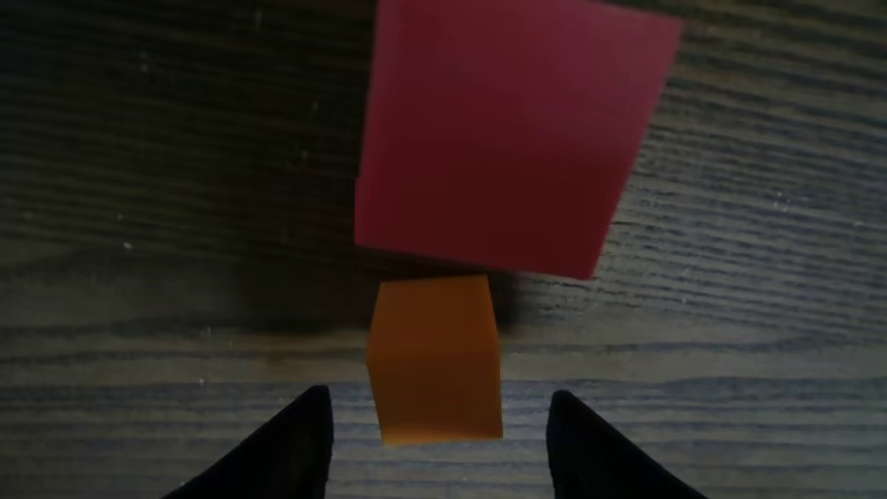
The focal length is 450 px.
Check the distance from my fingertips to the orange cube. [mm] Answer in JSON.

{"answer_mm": 20}

